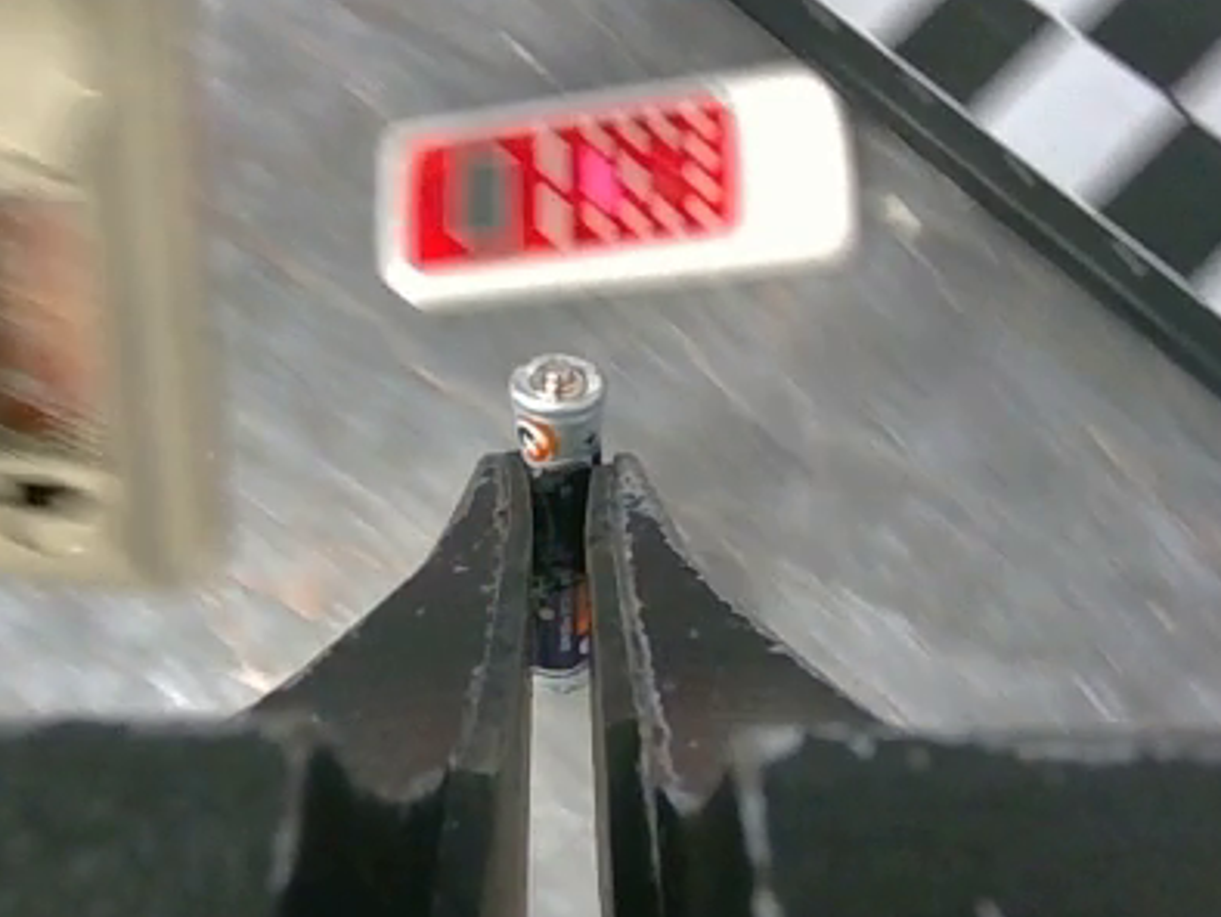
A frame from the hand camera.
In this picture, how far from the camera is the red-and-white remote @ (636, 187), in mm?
~374 mm
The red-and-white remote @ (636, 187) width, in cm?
~5.8 cm
